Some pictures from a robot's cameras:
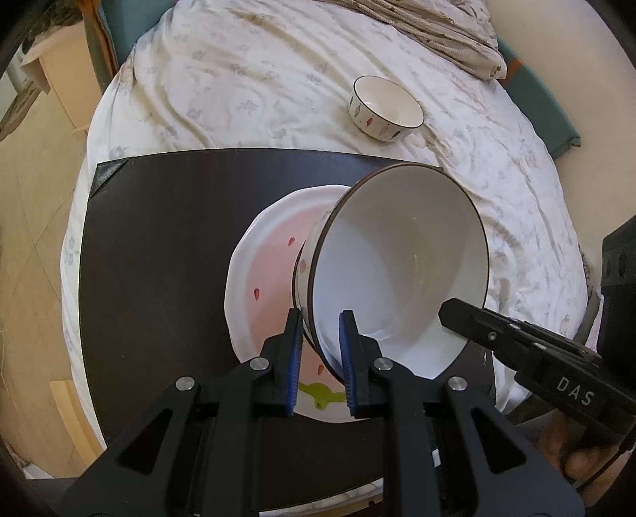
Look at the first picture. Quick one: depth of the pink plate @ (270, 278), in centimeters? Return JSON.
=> {"estimate_cm": 19.4}
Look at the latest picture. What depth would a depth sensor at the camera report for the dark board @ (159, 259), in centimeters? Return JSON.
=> {"estimate_cm": 19.1}
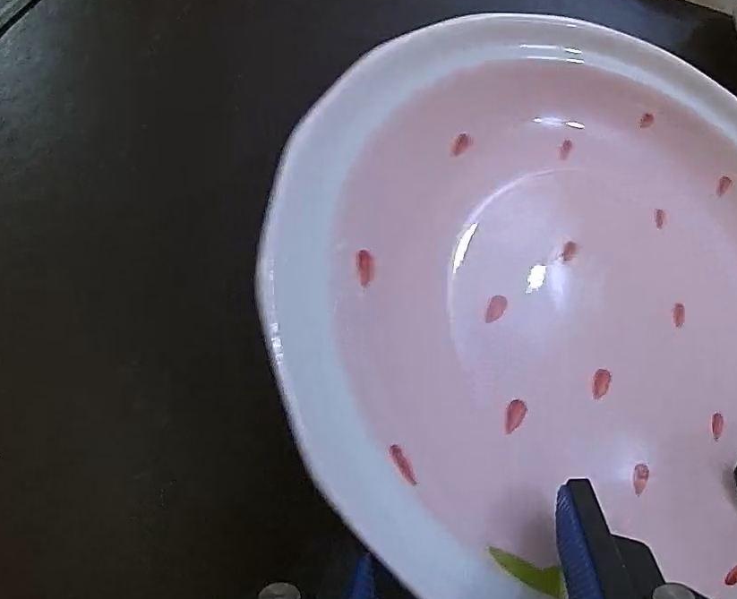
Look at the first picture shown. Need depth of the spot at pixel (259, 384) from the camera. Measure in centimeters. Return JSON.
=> {"estimate_cm": 6.9}
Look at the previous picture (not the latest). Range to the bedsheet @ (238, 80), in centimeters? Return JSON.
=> {"estimate_cm": 27.8}
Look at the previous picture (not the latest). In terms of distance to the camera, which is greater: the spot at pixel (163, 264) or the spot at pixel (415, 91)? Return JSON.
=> {"estimate": "spot at pixel (415, 91)"}
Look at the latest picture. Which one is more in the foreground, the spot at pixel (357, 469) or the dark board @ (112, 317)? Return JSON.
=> {"estimate": "spot at pixel (357, 469)"}
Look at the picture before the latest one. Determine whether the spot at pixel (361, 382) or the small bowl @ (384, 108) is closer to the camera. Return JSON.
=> {"estimate": "spot at pixel (361, 382)"}
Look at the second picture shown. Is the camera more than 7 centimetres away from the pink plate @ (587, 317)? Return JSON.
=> {"estimate": true}
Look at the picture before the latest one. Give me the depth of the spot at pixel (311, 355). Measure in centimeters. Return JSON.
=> {"estimate_cm": 19.3}
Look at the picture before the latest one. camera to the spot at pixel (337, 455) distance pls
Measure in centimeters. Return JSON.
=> {"estimate_cm": 18.8}
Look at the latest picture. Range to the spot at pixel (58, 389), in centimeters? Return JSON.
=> {"estimate_cm": 16.6}
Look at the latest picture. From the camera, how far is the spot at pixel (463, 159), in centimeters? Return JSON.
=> {"estimate_cm": 15.1}
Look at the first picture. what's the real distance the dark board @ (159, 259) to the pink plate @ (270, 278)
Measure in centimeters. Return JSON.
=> {"estimate_cm": 10.9}
